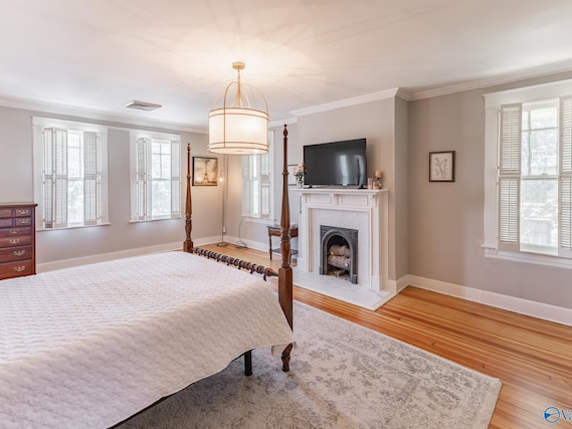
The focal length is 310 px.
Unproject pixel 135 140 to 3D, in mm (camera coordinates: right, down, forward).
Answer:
(-2751, -1355, 5560)

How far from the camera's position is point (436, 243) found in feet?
13.2

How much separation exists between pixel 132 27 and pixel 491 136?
3732 mm

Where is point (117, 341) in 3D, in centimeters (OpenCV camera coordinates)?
(-80, 60, 144)

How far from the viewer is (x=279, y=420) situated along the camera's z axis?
1.87 m

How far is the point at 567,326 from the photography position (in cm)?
310

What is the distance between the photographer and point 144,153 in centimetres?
569

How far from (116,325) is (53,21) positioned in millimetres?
2213

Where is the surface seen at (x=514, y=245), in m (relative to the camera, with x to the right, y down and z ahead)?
(2.53, 0.35, 3.40)

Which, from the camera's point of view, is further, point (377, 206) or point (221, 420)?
point (377, 206)

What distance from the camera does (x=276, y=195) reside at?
6.00 m

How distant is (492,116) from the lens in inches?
137

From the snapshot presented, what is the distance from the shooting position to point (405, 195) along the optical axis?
4.18 m

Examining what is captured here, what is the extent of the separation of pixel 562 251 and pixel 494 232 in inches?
24.1

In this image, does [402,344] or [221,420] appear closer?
[221,420]

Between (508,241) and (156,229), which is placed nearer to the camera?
(508,241)

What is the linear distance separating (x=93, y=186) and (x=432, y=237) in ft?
17.4

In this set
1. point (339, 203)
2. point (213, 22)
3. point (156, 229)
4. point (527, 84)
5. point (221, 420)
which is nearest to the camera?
point (221, 420)

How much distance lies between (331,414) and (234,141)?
2066 millimetres

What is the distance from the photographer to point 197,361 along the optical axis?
5.50ft

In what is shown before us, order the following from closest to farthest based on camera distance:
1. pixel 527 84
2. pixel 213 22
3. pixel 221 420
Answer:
pixel 221 420 < pixel 213 22 < pixel 527 84

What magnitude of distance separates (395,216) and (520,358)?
1919mm

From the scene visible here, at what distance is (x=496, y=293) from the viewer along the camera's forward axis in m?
3.58
